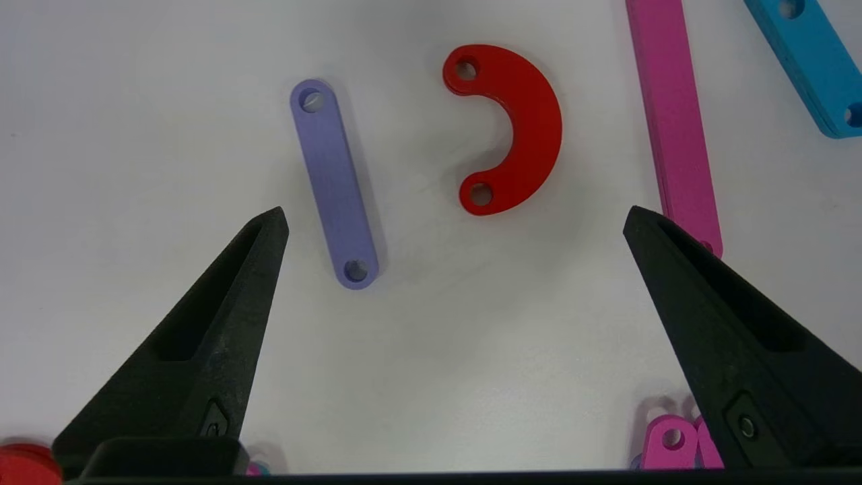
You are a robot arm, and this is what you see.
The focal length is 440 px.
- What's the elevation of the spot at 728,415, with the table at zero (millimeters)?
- Around 105 mm
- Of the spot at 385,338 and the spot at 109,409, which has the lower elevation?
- The spot at 385,338
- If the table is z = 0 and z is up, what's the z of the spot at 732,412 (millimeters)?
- Around 106 mm
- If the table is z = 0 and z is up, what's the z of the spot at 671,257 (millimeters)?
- Around 87 mm
